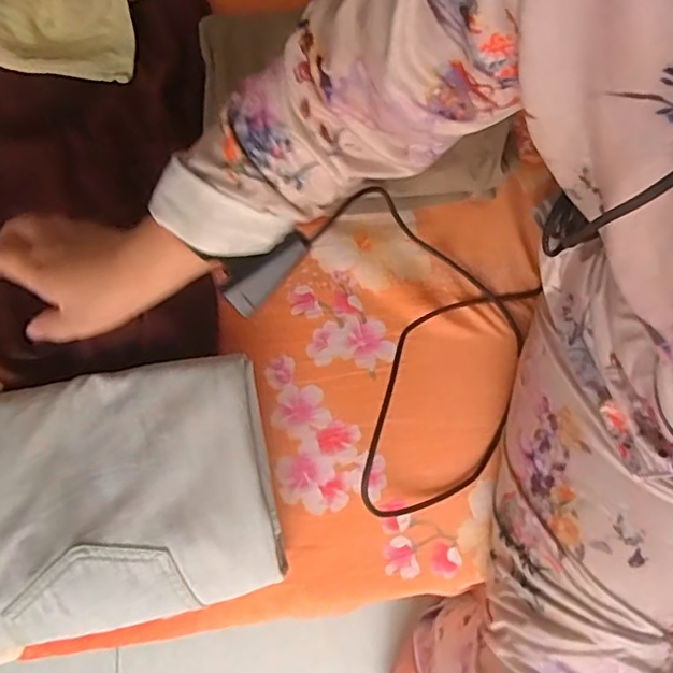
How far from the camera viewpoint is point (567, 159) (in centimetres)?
29.6

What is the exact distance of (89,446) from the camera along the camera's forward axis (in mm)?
501

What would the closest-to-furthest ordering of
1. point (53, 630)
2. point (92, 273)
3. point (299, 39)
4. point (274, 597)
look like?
point (299, 39) < point (92, 273) < point (53, 630) < point (274, 597)

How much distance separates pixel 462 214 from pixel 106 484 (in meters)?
0.382

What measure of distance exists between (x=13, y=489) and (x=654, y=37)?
498 mm

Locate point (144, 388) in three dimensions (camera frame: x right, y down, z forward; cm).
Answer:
(-15.1, 3.7, 50.7)

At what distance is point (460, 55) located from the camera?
0.865 feet

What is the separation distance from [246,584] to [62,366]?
0.737 ft

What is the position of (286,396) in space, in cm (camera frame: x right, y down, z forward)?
(-4.3, 4.8, 55.7)

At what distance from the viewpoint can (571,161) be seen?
0.973 feet

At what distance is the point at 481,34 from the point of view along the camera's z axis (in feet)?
0.801

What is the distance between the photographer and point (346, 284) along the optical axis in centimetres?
57.7

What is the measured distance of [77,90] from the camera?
0.583 meters

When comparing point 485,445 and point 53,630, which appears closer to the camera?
point 53,630

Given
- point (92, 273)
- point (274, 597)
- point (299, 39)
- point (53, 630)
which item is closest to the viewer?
point (299, 39)

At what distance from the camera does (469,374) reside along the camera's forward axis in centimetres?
56.1

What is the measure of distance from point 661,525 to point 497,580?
14.1 centimetres

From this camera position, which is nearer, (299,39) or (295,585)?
(299,39)

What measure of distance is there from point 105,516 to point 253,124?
0.308 metres

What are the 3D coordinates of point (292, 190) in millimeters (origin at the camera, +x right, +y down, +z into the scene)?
(-27, -94, 384)

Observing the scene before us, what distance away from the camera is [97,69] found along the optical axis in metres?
0.587

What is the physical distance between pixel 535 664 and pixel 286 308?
1.109 ft
